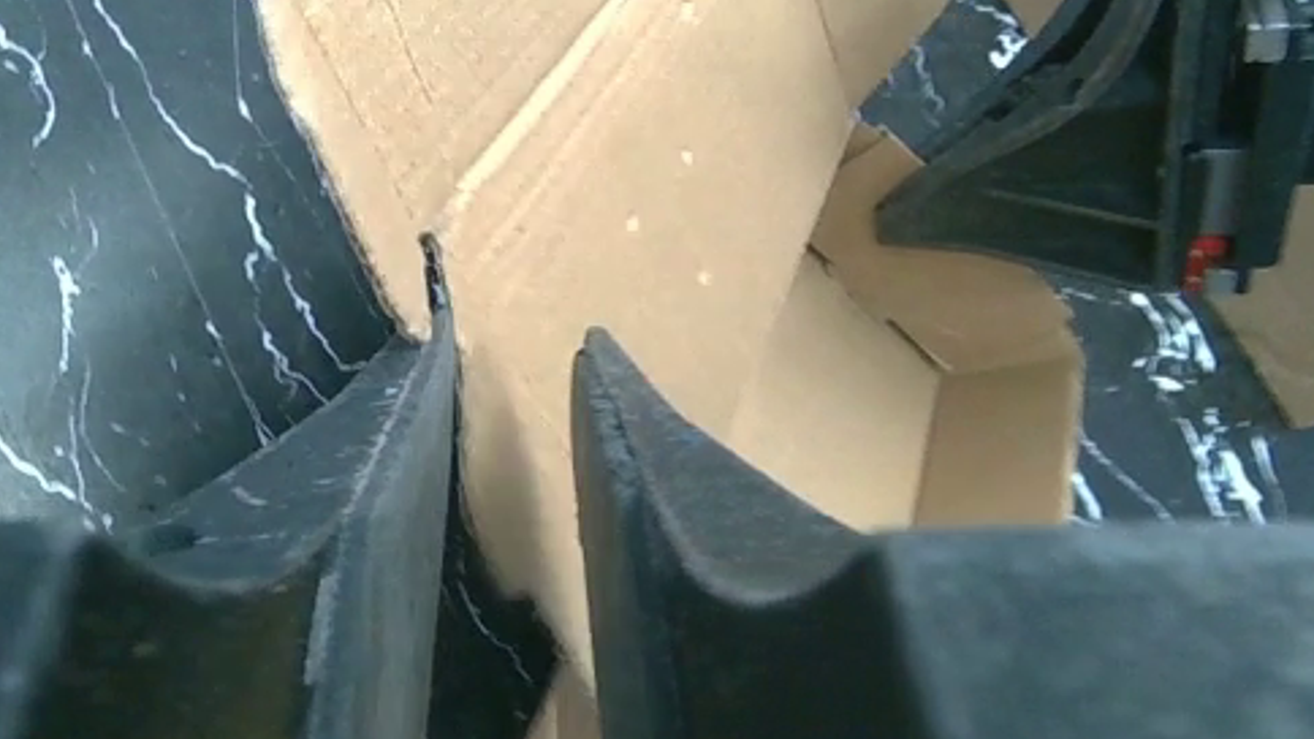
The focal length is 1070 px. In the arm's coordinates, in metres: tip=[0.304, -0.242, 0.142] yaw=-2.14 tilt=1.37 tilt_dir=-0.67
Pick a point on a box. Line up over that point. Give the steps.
Box: pixel (579, 33)
Where the gripper would land: (463, 382)
Gap right in the image ≈ 0.019 m
Gap up in the image ≈ 0.068 m
Image right, in the arm's axes = (cos(yaw), sin(yaw)) = (cos(-2.14), sin(-2.14)) = (-0.539, -0.842)
Image up, in the arm's axes = (-sin(yaw), cos(yaw)) = (0.842, -0.539)
Move = gap right · image right + gap up · image up = 0.019 · (-0.539, -0.842) + 0.068 · (0.842, -0.539) = (0.047, -0.053) m
Target = tip + move = (0.304, -0.242) + (0.047, -0.053) = (0.351, -0.295) m
Distance to move = √(0.047² + (-0.053)²) = 0.071 m
Lined up before the move (within 0.02 m)? 0.071 ≥ 0.02, so no
